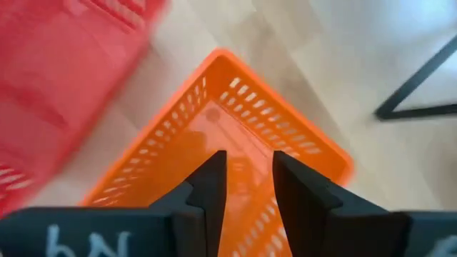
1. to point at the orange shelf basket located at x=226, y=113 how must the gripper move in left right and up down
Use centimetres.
Approximately 1.3 cm to the left and 0.1 cm up.
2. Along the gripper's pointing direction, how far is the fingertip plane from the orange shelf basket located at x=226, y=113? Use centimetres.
Something like 8.7 cm.
